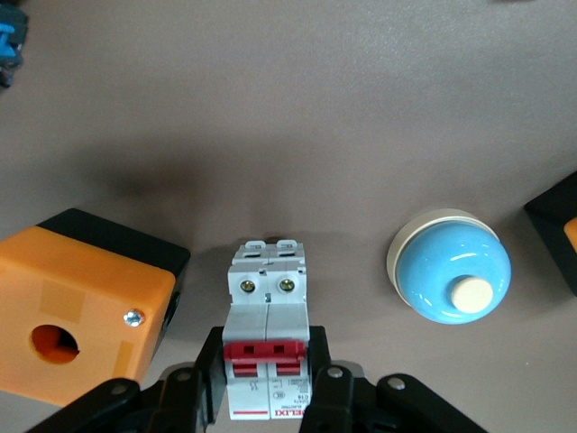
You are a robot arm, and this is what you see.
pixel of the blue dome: (x=449, y=268)
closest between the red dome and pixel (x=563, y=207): no red dome in view
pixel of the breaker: (x=268, y=329)
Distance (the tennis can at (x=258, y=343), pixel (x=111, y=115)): not visible
